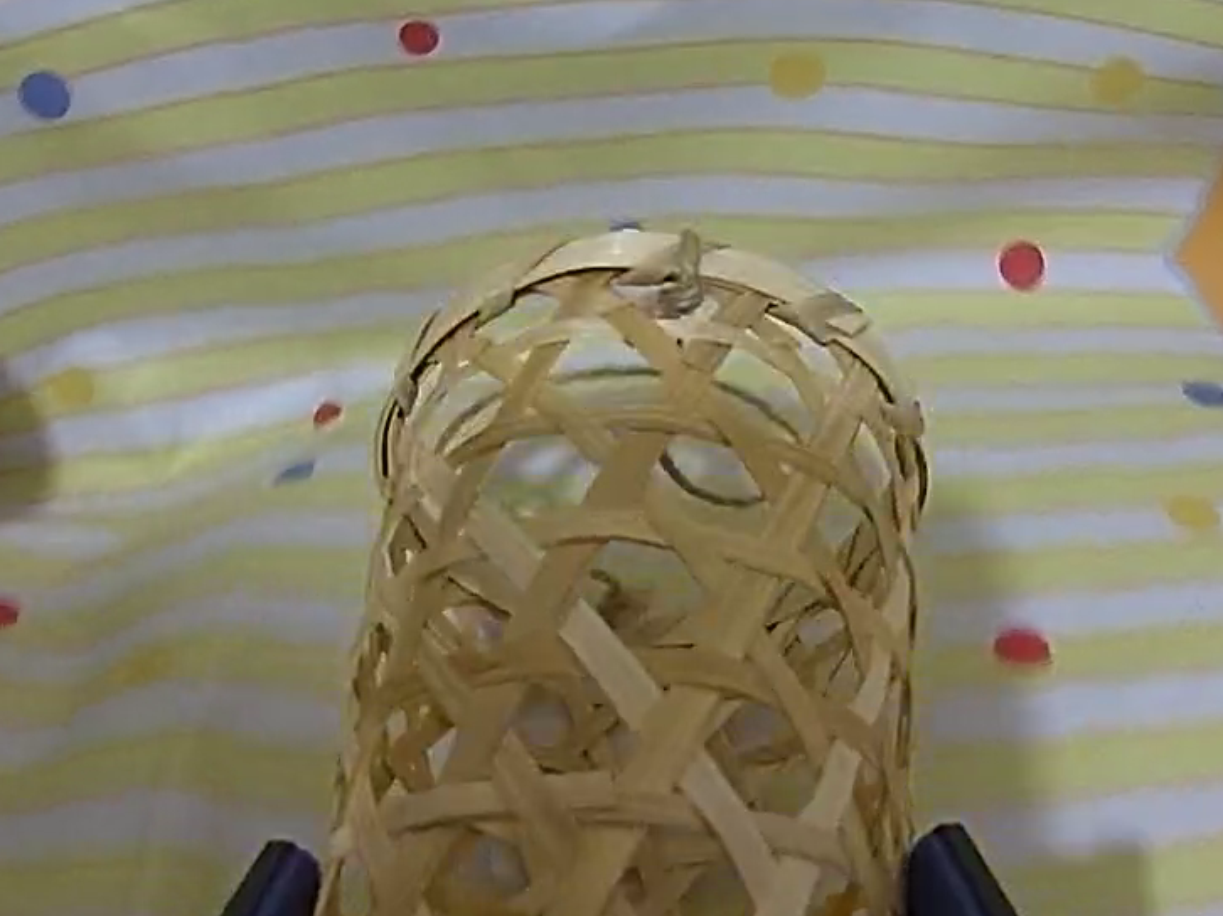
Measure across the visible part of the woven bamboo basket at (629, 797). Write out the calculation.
Actual span ~ 6.7 cm
Edge pixels: (342, 760), (909, 793)
Apparent span = sqrt((909 - 342)**2 + (793 - 760)**2) = 568 px
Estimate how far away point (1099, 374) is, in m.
0.270
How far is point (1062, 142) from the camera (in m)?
0.256
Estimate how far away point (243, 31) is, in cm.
21.3
